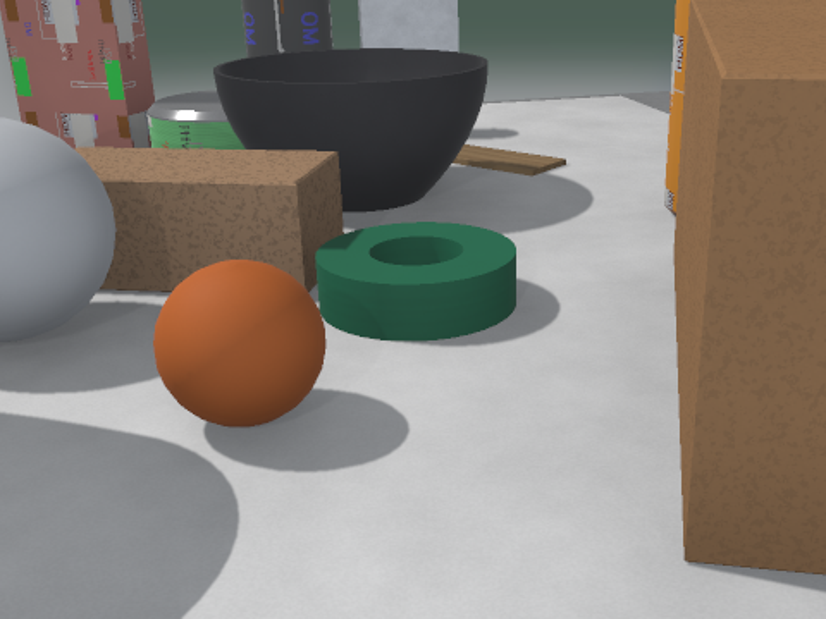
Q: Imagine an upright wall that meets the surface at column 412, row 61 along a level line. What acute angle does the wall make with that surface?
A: 5 degrees
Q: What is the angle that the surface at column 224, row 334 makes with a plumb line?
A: 28 degrees
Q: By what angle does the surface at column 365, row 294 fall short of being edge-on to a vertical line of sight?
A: 0 degrees
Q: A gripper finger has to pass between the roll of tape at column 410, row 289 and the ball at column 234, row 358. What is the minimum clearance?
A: 0.037 m
